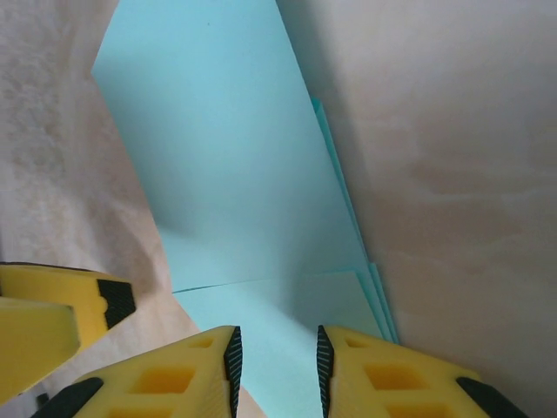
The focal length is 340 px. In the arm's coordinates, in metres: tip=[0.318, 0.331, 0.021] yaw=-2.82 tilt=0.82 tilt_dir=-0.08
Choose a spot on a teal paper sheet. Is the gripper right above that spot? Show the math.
Teal paper sheet: at (279, 313)
Where the gripper would land: (305, 328)
Error right in the image: about -0.010 m
Error up in the image: about 0.001 m
Image right, in the arm's axes = (cos(yaw), sin(yaw)) = (cos(-2.82), sin(-2.82)) = (-0.949, -0.316)
Image up, in the arm's axes = (-sin(yaw), cos(yaw)) = (0.316, -0.949)
Move = error right * image right + error up * image up = -0.010 * (-0.949, -0.316) + 0.001 * (0.316, -0.949) = (0.010, 0.002) m
New position = tip + move = (0.318, 0.331) + (0.010, 0.002) = (0.328, 0.333) m
Length of the move = sqrt(0.010^2 + 0.002^2) = 0.010 m
Lined up (within 0.02 m)? 0.010 < 0.02, so yes
